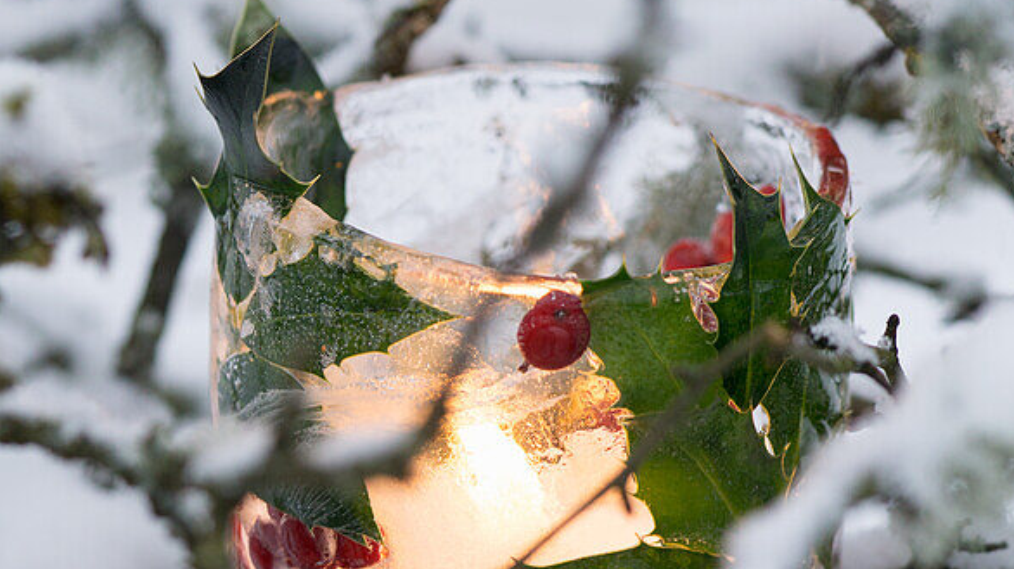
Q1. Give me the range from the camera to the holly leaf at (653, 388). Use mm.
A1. 314 mm

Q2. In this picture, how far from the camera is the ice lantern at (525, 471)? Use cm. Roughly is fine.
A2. 33 cm

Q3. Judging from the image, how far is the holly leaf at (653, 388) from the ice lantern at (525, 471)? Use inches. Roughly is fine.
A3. 1 in

